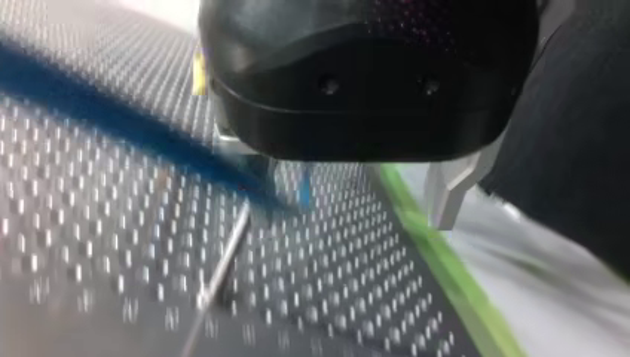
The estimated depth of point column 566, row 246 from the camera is 29.3 in.
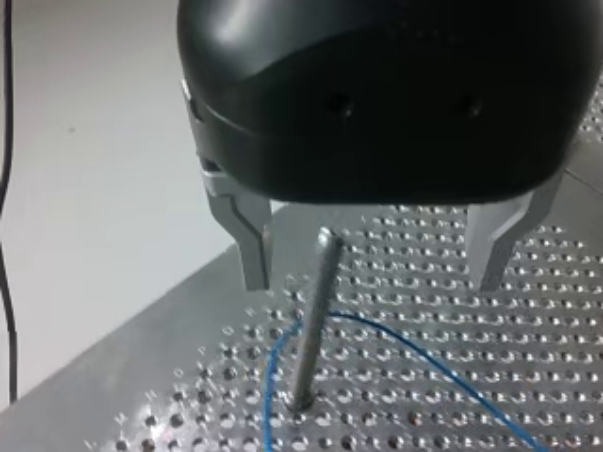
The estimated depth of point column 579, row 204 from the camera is 18.8 in.
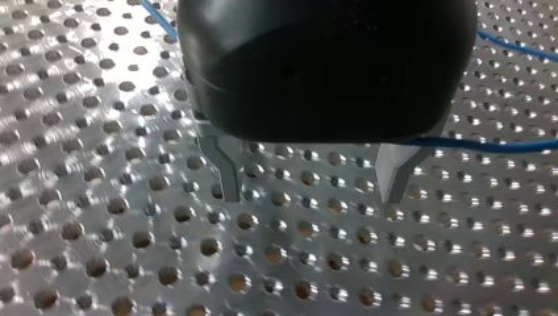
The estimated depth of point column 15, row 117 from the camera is 7.6 in.
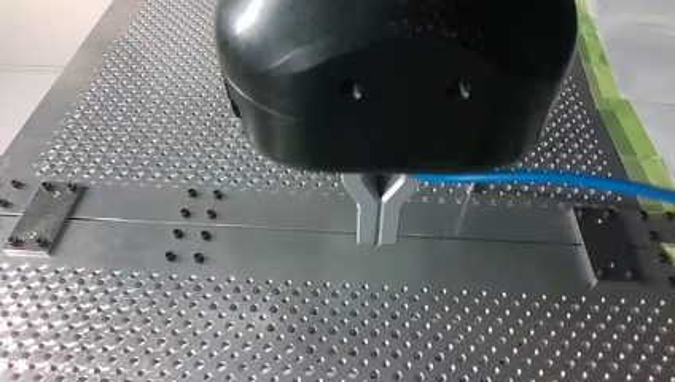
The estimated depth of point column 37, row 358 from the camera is 17.5 in.
